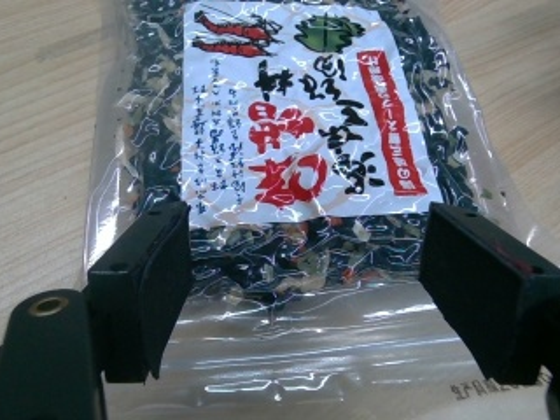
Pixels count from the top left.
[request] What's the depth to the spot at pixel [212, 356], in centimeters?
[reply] I'd say 12.9 centimeters.
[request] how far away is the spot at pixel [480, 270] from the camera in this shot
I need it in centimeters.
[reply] 7.8 centimeters or so.
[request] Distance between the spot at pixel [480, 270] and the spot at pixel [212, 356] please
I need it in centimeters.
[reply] Somewhere around 9.0 centimeters.
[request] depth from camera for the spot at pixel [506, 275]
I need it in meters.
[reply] 0.071 meters.
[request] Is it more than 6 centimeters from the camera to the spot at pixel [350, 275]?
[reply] yes
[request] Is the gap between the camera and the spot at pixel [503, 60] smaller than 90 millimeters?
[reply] no
